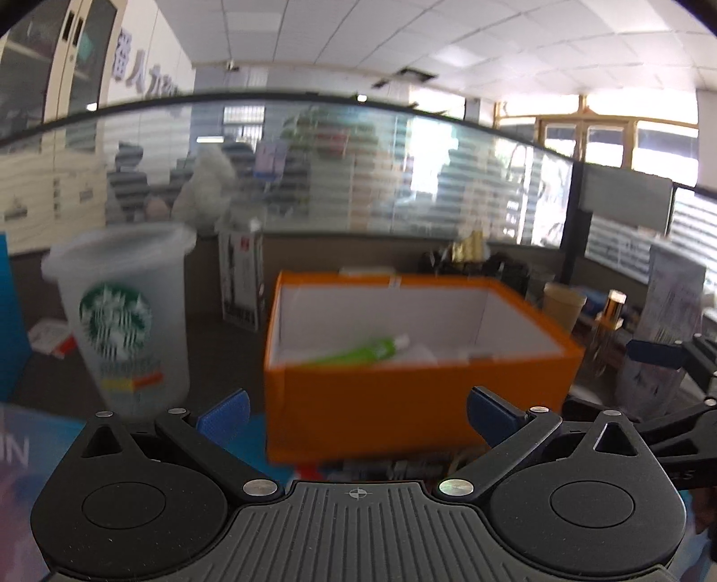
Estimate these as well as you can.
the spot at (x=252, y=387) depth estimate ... 35.4 cm.
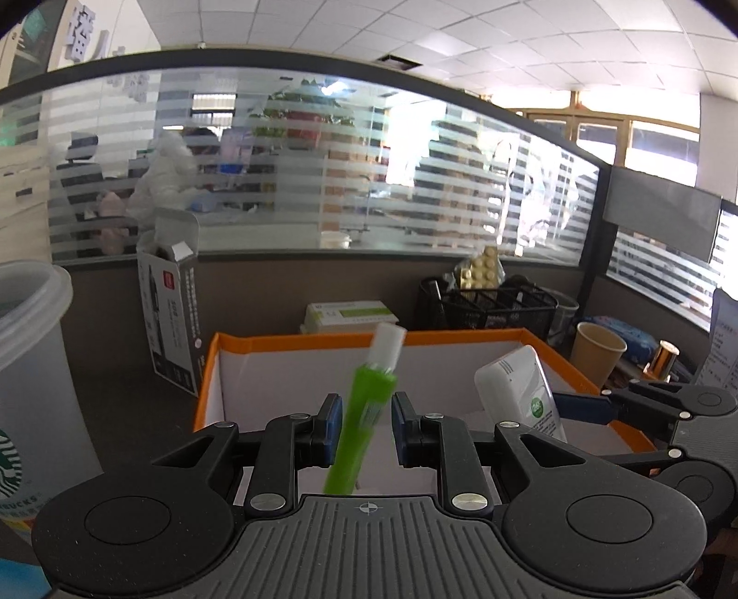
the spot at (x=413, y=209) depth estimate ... 40.2 cm.
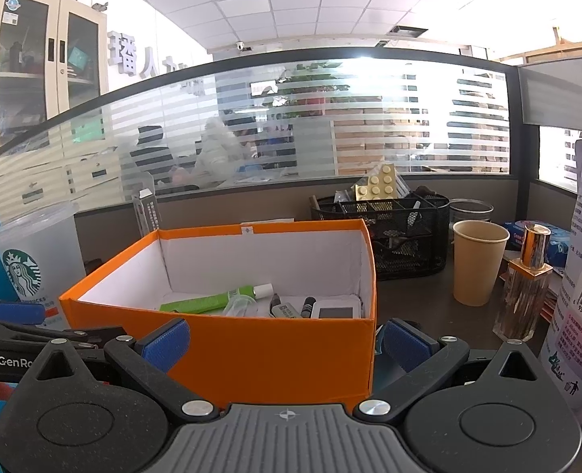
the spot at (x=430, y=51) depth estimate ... 40.1 cm.
